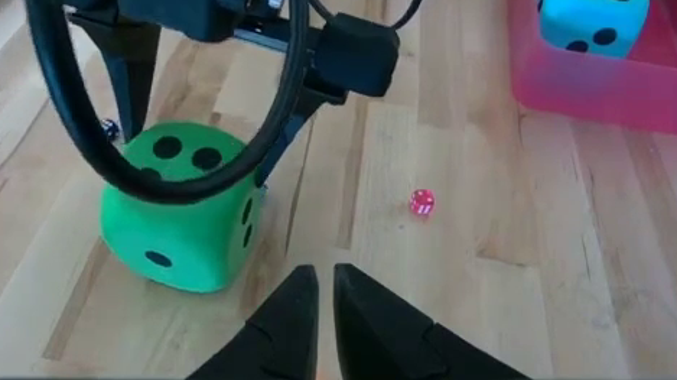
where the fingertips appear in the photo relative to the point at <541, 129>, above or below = Below
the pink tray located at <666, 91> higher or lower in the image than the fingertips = Higher
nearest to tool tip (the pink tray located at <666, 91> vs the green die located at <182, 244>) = The green die
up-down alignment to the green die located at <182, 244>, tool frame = Down: 0.053 m
